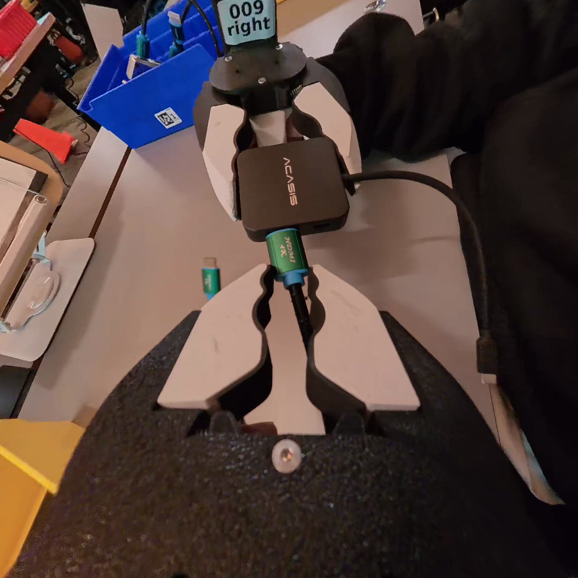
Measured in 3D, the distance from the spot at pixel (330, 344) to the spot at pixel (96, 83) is 711 millimetres.
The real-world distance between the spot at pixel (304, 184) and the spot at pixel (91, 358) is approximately 390 millimetres.
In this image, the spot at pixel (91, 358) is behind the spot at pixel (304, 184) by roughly 206 millimetres.
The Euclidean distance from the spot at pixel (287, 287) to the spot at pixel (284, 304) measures 143 millimetres.
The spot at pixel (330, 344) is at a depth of 79 millimetres.
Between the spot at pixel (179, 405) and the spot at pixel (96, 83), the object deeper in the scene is the spot at pixel (96, 83).
